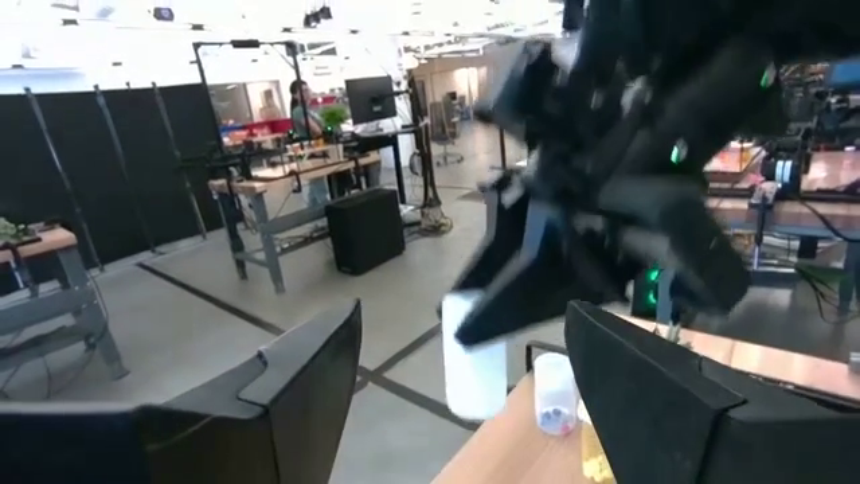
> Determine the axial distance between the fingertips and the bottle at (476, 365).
About 10.4 cm
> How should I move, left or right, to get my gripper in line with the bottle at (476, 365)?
Right
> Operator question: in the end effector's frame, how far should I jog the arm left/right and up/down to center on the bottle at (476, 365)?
Right by 1.3 cm / down by 8.7 cm
